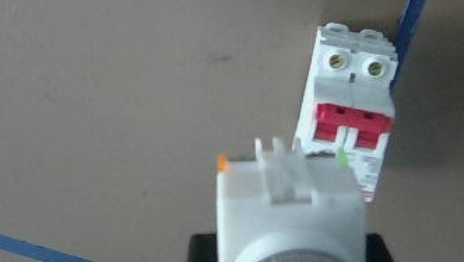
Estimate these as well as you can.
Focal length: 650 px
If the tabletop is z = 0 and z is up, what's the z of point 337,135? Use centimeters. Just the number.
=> 6.9
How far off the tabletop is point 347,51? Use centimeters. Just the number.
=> 4.3
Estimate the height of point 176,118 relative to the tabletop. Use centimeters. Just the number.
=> 0.0
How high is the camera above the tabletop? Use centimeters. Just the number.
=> 32.3
